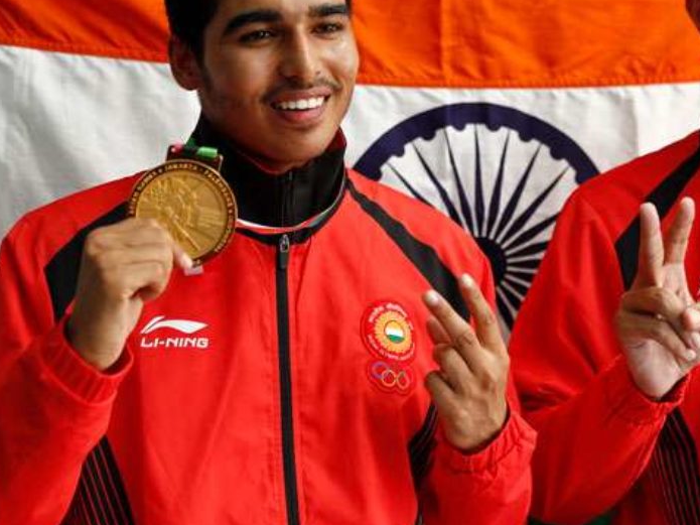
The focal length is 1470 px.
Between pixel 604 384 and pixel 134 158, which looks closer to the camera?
pixel 604 384

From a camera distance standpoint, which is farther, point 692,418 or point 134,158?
point 134,158

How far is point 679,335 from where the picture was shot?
2.20 meters

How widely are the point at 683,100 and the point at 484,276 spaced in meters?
0.95

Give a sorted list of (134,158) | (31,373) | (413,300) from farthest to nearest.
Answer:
(134,158) > (413,300) > (31,373)

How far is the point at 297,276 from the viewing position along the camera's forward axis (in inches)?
91.5

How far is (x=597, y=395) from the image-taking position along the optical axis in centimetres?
235

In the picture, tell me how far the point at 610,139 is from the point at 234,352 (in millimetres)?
1284

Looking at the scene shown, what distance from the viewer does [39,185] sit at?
119 inches

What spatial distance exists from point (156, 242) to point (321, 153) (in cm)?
43

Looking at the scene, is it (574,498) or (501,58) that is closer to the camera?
(574,498)

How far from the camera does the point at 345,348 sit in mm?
2310

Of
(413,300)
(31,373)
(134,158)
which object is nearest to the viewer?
(31,373)

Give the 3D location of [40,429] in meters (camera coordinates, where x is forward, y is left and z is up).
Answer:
(2.02, 0.42, -0.23)

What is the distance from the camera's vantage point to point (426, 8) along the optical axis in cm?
316

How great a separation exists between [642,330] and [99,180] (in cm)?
129

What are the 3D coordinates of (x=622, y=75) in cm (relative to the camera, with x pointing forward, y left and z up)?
(322, -60, 42)

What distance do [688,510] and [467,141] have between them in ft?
3.45

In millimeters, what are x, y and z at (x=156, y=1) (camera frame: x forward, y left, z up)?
(3048, 397, 537)

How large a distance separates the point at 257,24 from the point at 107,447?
2.29 ft

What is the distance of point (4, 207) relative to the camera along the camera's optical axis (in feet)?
9.86

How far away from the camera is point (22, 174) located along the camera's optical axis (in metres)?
3.02

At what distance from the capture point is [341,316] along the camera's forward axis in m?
2.33
